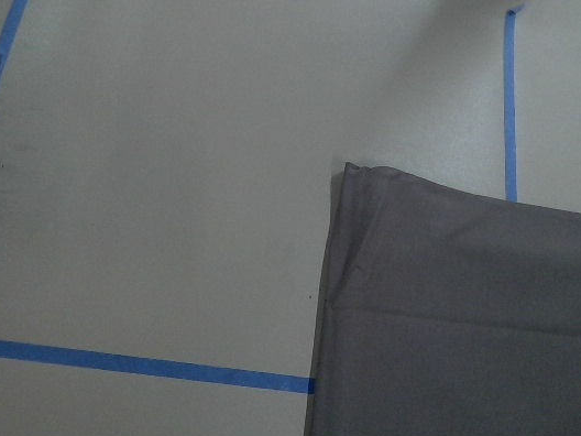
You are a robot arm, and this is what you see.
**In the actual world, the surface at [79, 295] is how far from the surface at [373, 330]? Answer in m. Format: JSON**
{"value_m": 0.197}

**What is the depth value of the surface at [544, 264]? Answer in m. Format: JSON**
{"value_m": 0.395}

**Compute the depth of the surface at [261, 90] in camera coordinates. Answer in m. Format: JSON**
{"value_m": 0.400}

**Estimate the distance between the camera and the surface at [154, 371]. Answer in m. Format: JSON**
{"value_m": 0.329}

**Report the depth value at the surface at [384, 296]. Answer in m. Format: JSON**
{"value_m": 0.365}

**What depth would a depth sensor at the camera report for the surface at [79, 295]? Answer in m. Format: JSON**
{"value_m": 0.335}

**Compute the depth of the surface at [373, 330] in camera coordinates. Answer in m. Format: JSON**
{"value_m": 0.357}

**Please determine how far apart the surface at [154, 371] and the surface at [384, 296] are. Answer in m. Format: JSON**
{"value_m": 0.163}

